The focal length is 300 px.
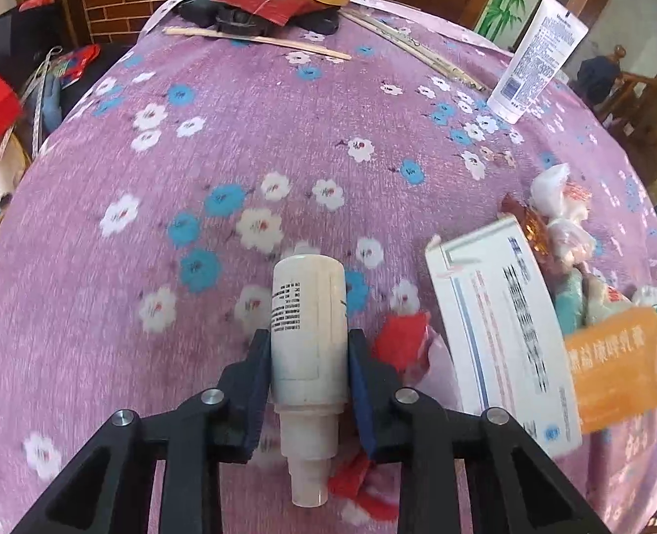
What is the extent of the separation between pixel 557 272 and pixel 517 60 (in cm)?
22.5

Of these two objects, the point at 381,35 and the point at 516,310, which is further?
the point at 381,35

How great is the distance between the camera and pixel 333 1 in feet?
0.759

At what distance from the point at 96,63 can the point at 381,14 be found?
722mm

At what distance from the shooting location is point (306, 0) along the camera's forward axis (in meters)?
0.215

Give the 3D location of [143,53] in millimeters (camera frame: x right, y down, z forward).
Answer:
(-169, -199, 191)

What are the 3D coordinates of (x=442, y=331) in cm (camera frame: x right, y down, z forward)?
(5.9, 3.3, 14.8)

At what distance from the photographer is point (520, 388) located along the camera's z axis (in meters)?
0.100

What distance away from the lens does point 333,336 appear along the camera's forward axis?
10.7 centimetres

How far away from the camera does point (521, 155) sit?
0.793 feet

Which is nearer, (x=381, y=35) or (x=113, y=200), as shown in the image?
(x=113, y=200)

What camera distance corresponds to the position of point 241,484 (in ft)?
0.326

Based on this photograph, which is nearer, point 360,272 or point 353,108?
point 360,272

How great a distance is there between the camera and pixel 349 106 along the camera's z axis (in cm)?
20.7

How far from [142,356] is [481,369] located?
14.6cm

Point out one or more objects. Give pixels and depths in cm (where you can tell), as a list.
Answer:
- white box (500,336): 11.3 cm
- red wrapper (404,341)
- white tube (539,65)
- purple flowered tablecloth (213,169): 15.8 cm
- orange packet (618,371)
- white plastic bottle (307,292): 11.0 cm

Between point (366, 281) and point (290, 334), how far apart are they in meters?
0.058

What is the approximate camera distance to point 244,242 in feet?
0.474
